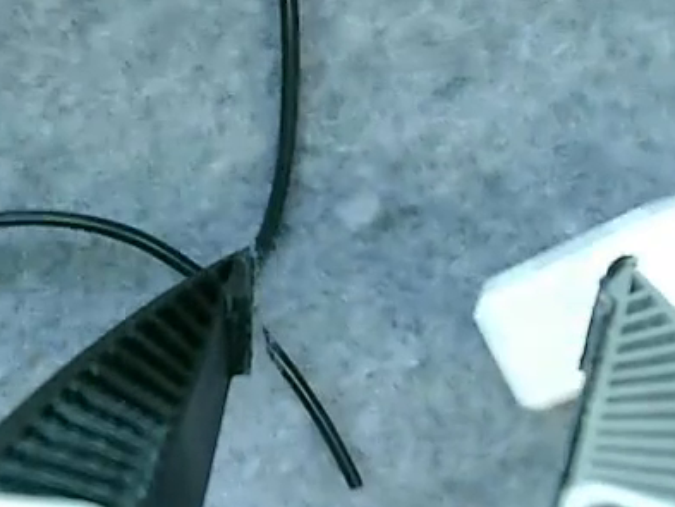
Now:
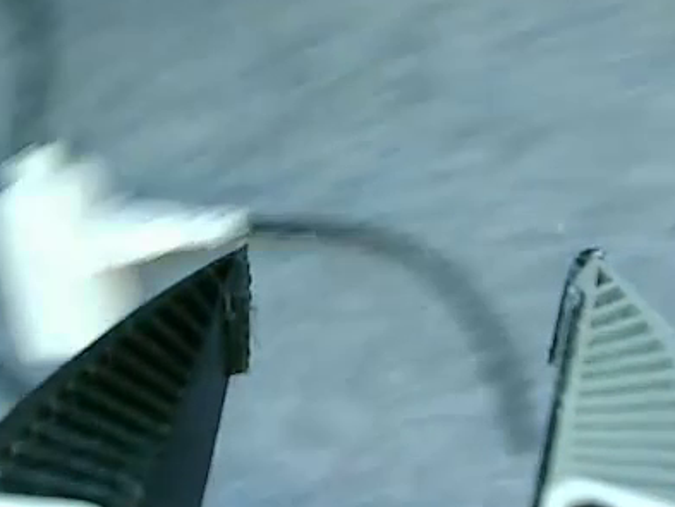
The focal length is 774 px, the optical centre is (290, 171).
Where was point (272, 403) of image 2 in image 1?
hidden
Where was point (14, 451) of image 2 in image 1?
on the gripper
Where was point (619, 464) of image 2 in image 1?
on the gripper
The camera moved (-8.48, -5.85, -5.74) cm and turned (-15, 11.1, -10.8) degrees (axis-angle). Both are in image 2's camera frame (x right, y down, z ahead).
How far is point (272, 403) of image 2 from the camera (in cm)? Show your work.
In image 1: hidden, so can't triangulate
Depth ≈ 23.6 cm
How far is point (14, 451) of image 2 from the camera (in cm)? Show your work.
In image 1: it moves with the camera, so can't triangulate
Depth ≈ 8.6 cm
